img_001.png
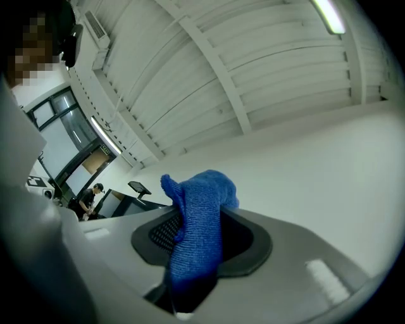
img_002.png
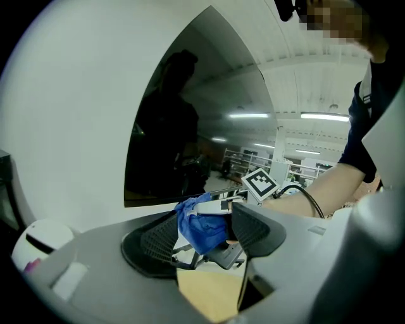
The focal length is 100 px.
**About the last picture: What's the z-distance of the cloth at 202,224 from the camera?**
16.7 centimetres.

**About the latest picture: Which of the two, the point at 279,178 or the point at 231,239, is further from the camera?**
The point at 279,178.

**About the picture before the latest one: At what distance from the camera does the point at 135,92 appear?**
121.7 centimetres.

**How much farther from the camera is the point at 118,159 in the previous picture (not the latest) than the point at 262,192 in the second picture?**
225.5 centimetres.

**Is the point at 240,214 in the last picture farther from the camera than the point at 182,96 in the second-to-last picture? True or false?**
False.

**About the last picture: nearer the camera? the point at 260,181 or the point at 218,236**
The point at 218,236.

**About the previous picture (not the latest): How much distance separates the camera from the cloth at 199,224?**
7.3 centimetres.

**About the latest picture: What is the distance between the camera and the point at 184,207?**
19.3 centimetres.

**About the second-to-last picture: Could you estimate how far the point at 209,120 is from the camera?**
126.0 centimetres.

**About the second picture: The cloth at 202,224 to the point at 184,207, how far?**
5.4 centimetres.

